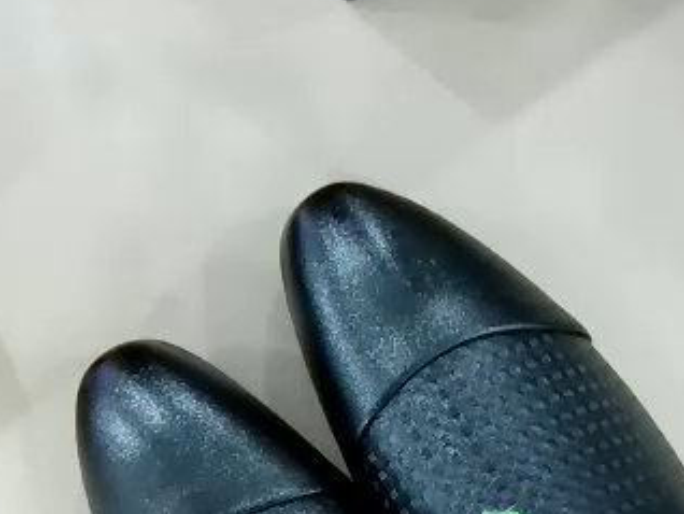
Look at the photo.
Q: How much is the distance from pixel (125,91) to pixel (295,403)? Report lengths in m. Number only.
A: 0.127
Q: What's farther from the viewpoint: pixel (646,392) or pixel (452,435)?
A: pixel (646,392)
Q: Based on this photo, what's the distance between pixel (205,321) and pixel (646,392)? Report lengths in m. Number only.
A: 0.151
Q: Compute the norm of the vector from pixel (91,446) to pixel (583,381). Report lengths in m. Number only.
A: 0.141
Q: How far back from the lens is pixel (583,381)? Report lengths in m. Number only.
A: 0.206
